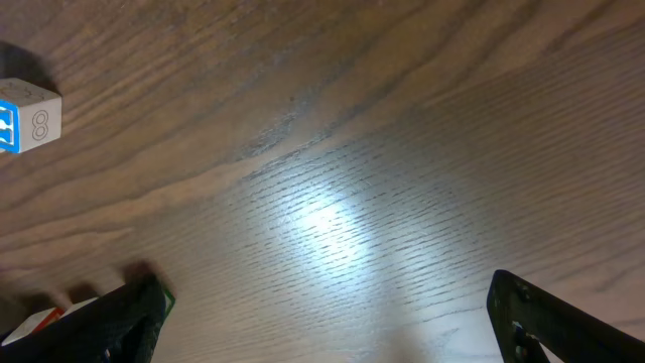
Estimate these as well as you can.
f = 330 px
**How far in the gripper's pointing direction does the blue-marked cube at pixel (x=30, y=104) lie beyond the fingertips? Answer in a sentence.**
Along the gripper's pointing direction, the blue-marked cube at pixel (x=30, y=104) lies ahead of the fingertips by 10.7 centimeters.

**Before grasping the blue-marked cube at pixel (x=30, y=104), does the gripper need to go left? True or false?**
true

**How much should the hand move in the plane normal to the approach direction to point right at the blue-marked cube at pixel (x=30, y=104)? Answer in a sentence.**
In the end effector's frame, pointing the fingers straight at the blue-marked cube at pixel (x=30, y=104) calls for a shift of 16.0 centimeters to the left and 3.5 centimeters up.

